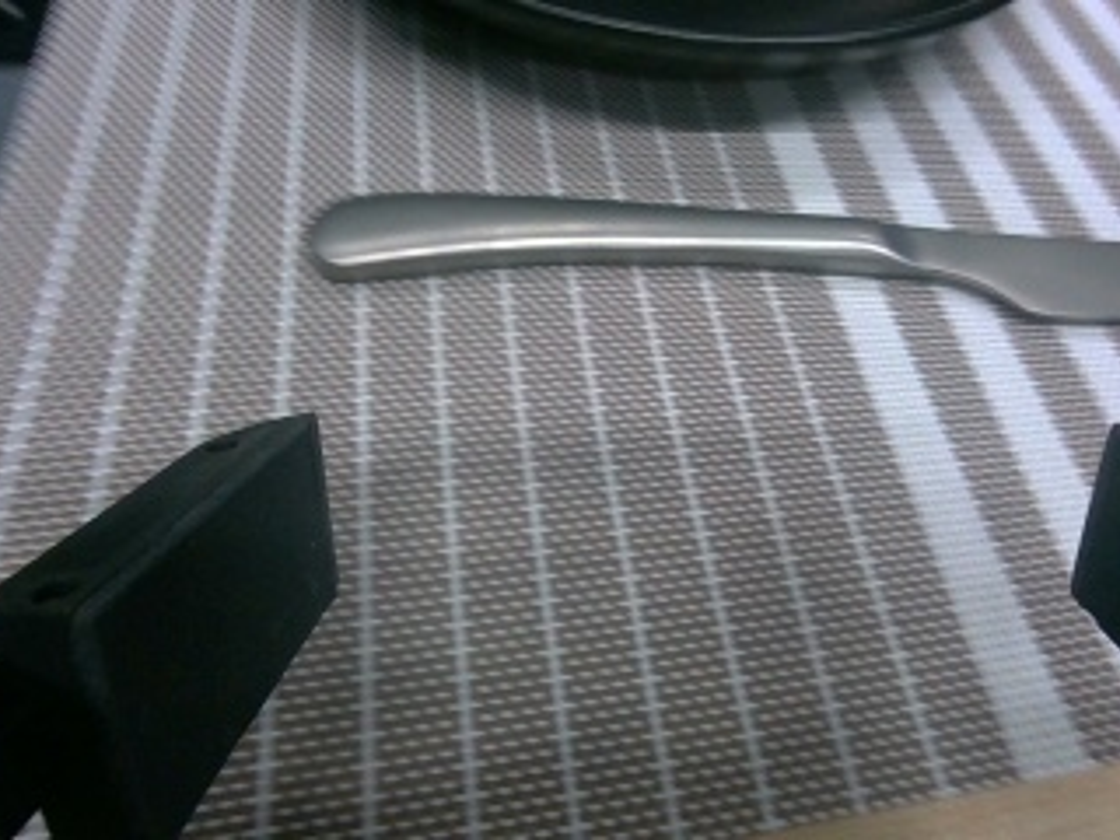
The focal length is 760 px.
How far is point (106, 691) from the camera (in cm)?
5.3
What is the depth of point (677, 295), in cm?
14.5
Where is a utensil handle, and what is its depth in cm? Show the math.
Position in the image: (400, 236)
Edges: (313, 237), (879, 229)
Span in the image = √((879 − 313)² + (237 − 229)²) = 566 px
True span ≈ 10.9 cm
Depth = focal length × true span / span in the image = 760 × 10.9 / 566 = 14.6 cm
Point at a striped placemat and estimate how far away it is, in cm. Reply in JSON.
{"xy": [708, 484], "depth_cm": 12.5}
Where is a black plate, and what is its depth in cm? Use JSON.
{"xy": [677, 36], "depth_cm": 14.2}
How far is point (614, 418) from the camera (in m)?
0.129
